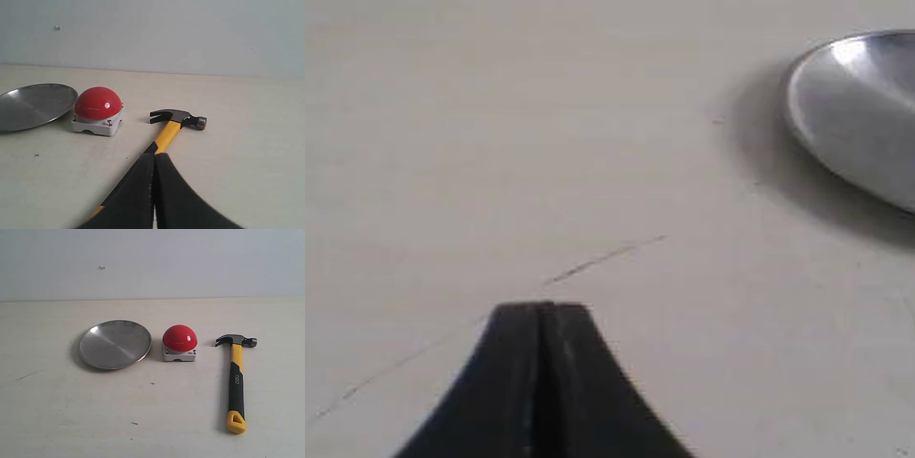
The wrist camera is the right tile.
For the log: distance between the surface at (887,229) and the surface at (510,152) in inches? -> 7.9 inches
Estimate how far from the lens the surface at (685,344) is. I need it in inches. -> 14.0 inches
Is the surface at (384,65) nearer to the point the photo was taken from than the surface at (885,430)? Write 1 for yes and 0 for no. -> 0
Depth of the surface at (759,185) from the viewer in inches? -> 17.4 inches
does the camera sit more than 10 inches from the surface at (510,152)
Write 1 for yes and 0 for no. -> 1
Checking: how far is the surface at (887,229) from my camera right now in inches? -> 16.4 inches
